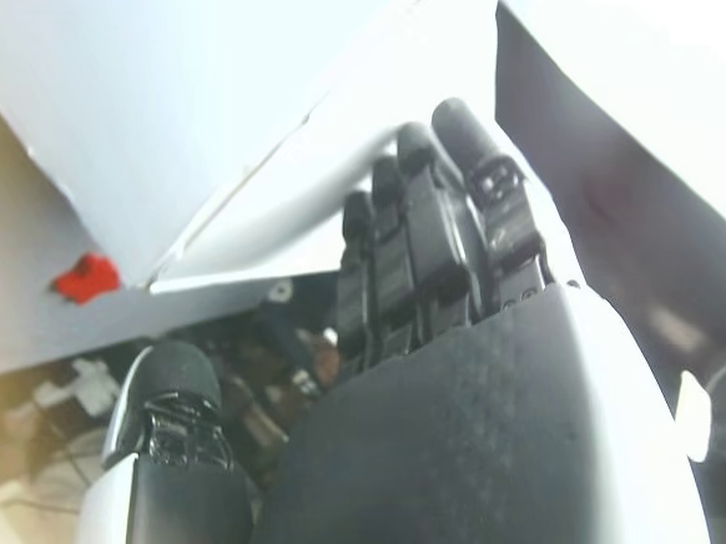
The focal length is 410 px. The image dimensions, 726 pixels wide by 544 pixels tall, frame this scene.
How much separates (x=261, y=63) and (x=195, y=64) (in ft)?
0.068

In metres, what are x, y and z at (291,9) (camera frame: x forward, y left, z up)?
(0.104, 0.018, 0.065)

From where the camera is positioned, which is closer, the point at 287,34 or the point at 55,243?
the point at 287,34

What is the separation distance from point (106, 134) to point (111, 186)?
15 mm

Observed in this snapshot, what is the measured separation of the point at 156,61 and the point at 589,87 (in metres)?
0.396

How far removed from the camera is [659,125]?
0.354m

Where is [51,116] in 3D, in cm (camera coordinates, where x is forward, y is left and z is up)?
(13.4, 9.9, 5.0)

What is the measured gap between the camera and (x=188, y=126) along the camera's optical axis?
0.379ft

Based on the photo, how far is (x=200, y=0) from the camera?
112 mm

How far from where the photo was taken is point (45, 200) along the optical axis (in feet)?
0.946

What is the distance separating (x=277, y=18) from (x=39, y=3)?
0.291 ft

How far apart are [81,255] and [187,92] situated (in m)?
0.314

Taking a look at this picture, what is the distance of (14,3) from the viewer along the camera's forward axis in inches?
5.37

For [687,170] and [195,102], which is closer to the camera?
[195,102]

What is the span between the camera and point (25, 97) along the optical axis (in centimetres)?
13.8

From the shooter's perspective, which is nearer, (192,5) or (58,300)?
(192,5)

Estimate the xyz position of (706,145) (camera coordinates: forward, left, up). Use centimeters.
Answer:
(33.2, -28.7, 10.6)

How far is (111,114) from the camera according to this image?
0.125 metres

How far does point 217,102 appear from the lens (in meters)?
0.112

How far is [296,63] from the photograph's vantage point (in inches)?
4.08

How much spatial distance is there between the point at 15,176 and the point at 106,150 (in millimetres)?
191
